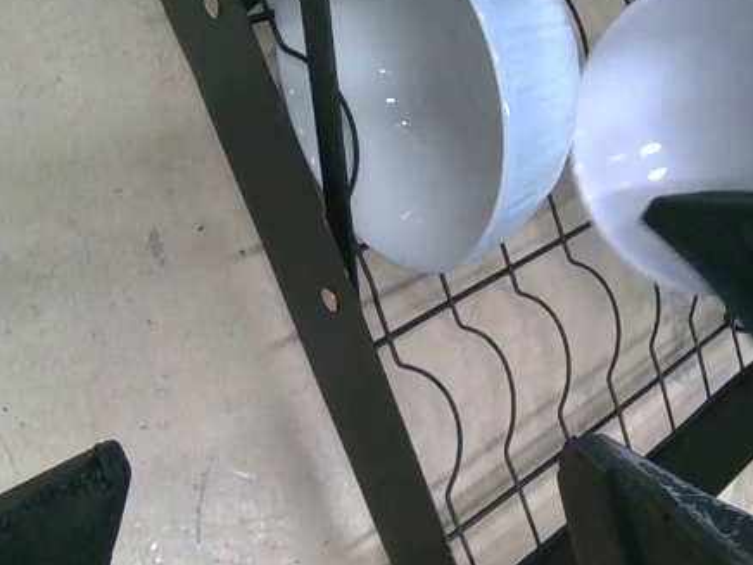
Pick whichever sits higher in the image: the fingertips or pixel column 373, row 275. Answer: pixel column 373, row 275
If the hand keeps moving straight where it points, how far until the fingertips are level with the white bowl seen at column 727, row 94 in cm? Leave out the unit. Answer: 14.1
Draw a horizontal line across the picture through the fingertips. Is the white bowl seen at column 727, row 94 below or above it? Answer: above
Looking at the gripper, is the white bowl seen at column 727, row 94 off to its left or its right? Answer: right
